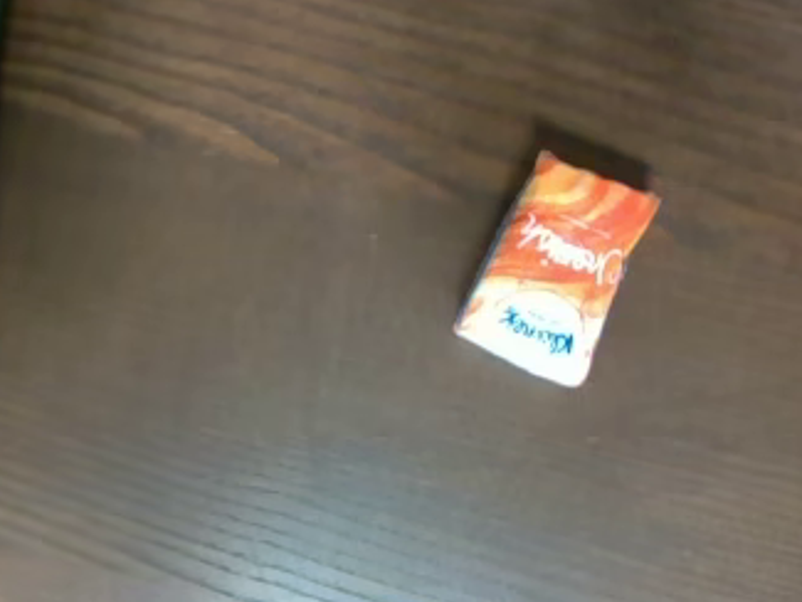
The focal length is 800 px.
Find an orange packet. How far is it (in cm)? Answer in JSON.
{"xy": [531, 319], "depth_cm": 28.9}
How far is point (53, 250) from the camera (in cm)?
33.9
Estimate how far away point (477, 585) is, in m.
0.325
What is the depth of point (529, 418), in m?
0.321
